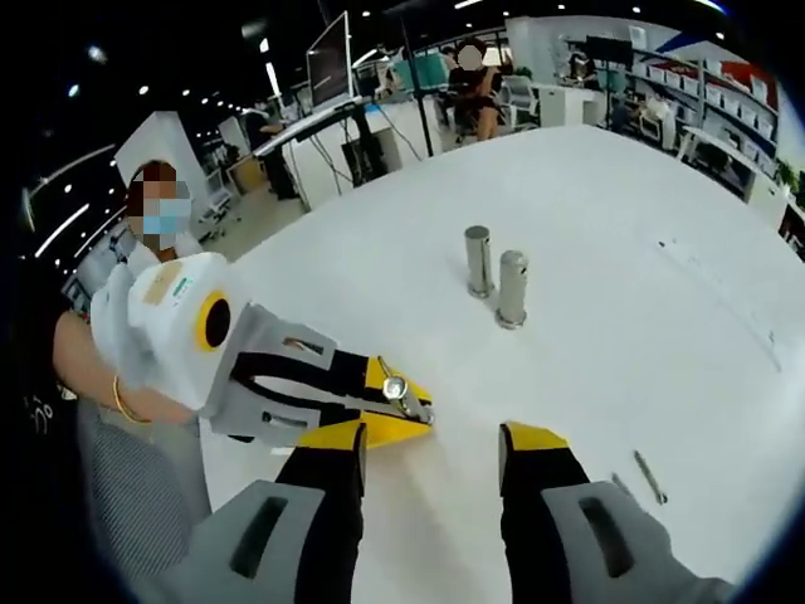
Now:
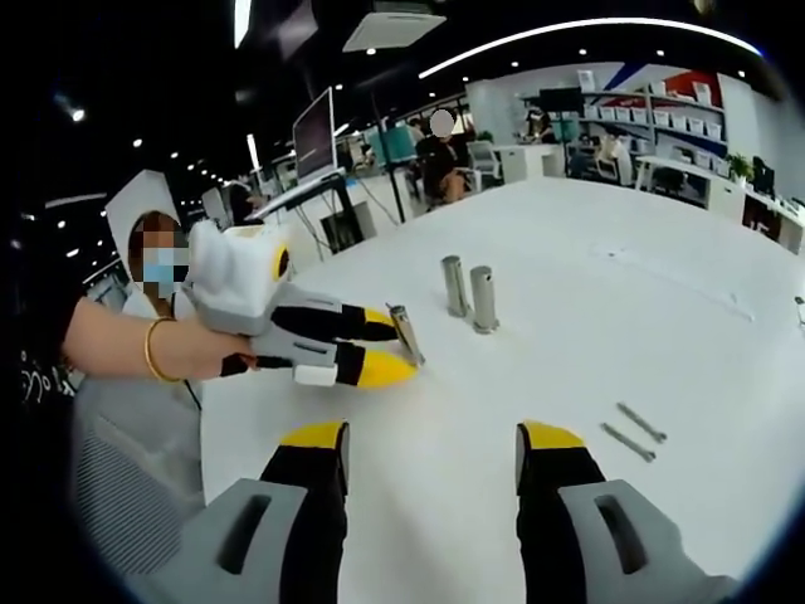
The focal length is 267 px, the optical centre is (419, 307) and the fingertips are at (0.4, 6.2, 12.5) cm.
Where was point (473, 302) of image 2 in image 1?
[500, 286]
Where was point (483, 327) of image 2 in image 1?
[507, 321]
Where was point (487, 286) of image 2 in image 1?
[520, 279]
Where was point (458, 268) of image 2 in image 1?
[485, 244]
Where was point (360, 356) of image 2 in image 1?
[363, 363]
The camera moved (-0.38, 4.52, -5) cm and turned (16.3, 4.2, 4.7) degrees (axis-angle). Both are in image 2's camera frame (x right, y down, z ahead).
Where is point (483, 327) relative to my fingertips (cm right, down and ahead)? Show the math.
Match in image 1: (507, 321)
Lens distortion: small
Corrected for the turn = (507, 321) rotated by (-16.3, -4.2, -4.7) degrees = (494, 392)
Parallax in y = 392 − 327 = 65 px
Pixels from centre = 392 − 307 = 85 px
Depth = (focal length × move down − pixels from centre × move ahead) / parallax = (267 × 4.52 − 85 × (-5)) / 65 = (1206.84 − (-425)) / 65 = 1631.84 / 65 = 25.1 cm
Right of the camera ≈ 6.2 cm
Down from the camera ≈ 2.0 cm
Offset = (right, down, depth) − fingertips = (6.2, 2.0, 25.1) − (0.4, 6.2, 12.5) = (5.8, -4.2, 12.6) cm
Between the fingers? no
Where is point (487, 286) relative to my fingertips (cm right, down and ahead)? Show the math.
Match in image 1: (520, 279)
Lens distortion: small
Corrected for the turn = (520, 279) rotated by (-16.3, -4.2, -4.7) degrees = (499, 348)
Parallax in y = 348 − 286 = 62 px
Pixels from centre = 348 − 307 = 41 px
Depth = (focal length × move down − pixels from centre × move ahead) / parallax = (267 × 4.52 − 41 × (-5)) / 62 = (1206.84 − (-205)) / 62 = 1411.84 / 62 = 22.8 cm
Right of the camera ≈ 6.0 cm
Down from the camera ≈ -1.8 cm
Offset = (right, down, depth) − fingertips = (6.0, -1.8, 22.8) − (0.4, 6.2, 12.5) = (5.6, -8.0, 10.3) cm
Between the fingers? no
